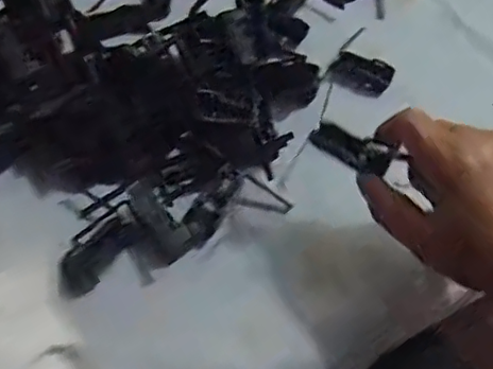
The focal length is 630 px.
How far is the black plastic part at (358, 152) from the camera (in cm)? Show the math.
Edges: (319, 125), (407, 161)
Physical size ≈ 5.3 cm
Apparent size = √((407 − 319)² + (161 − 125)²) = 95 px
Distance = focal length × physical size / apparent size = 630 × 5.3 / 95 = 35.1 cm
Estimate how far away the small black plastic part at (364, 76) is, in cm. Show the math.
Edges: (331, 63), (390, 84)
Physical size ≈ 4.8 cm
Apparent size = √((390 − 331)² + (84 − 63)²) = 63 px
Distance = focal length × physical size / apparent size = 630 × 4.8 / 63 = 48.0 cm
